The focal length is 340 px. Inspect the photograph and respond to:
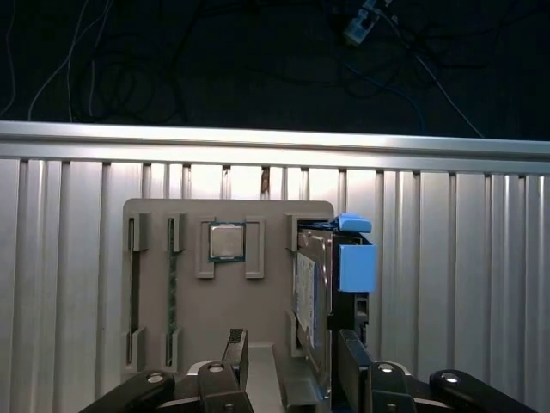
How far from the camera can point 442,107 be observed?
1229 mm

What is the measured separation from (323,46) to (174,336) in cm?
117.0

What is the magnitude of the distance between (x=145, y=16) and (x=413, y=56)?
965 millimetres

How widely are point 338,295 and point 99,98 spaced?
4.086 ft

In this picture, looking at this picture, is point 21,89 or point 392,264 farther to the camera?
point 21,89

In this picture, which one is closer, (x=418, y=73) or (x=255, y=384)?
(x=255, y=384)

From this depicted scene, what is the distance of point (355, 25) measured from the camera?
120.1cm

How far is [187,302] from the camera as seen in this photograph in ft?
1.087

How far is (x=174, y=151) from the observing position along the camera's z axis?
345 millimetres

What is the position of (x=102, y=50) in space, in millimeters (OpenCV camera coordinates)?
(-600, -559, 1170)

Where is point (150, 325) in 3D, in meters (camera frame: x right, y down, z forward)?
(-0.121, 0.111, 0.328)

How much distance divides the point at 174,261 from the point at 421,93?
1.197m

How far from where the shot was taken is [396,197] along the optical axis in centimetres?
35.8

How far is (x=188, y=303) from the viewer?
1.087 feet

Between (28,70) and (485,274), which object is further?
(28,70)

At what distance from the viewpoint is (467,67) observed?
1.234m

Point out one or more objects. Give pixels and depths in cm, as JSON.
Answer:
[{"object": "disk", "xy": [311, 292], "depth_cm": 24.2}, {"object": "ribbed desk", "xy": [447, 257], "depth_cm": 35.9}, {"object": "blue rails", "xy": [356, 267], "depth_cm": 18.9}, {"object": "small square chip", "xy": [226, 241], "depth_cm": 32.7}, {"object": "grey holder", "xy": [215, 310], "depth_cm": 33.3}]

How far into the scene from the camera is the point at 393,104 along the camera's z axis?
48.07 inches
